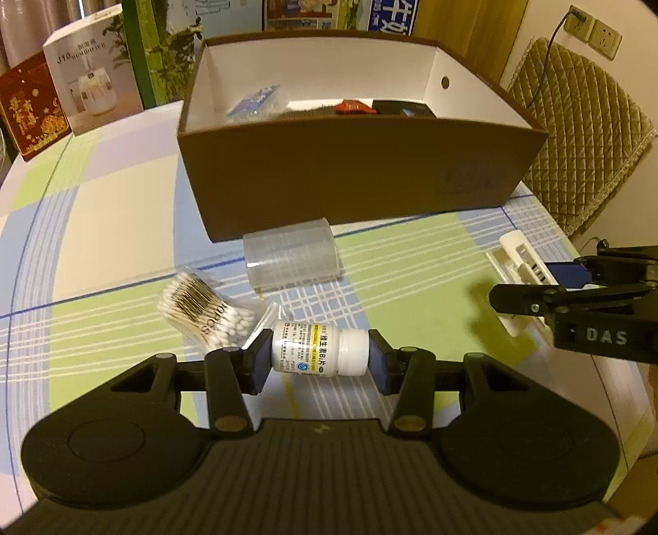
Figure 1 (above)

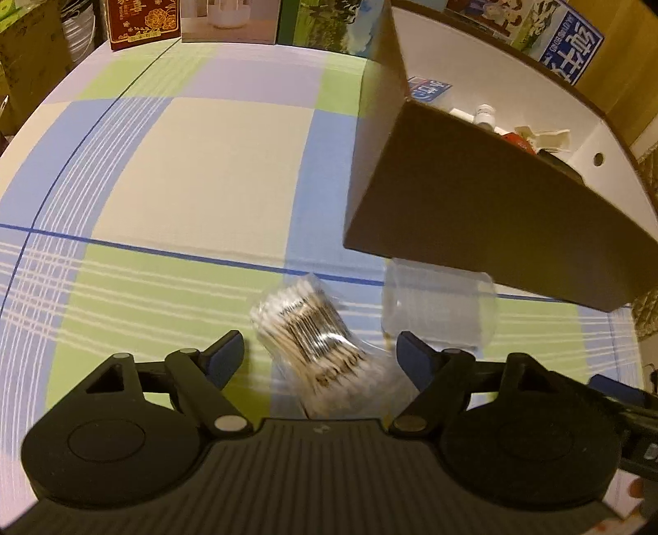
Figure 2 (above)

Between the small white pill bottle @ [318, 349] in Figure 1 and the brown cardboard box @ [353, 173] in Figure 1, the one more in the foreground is the small white pill bottle.
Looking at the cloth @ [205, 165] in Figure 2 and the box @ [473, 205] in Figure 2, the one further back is the cloth.
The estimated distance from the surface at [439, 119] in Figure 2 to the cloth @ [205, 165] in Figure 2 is 180 mm.
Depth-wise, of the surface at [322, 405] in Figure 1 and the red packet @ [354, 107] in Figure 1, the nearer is the surface at [322, 405] in Figure 1.
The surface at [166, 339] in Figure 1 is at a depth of 217 mm.
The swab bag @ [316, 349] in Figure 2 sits 151 mm from the camera.
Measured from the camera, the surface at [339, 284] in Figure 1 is 258 mm away.
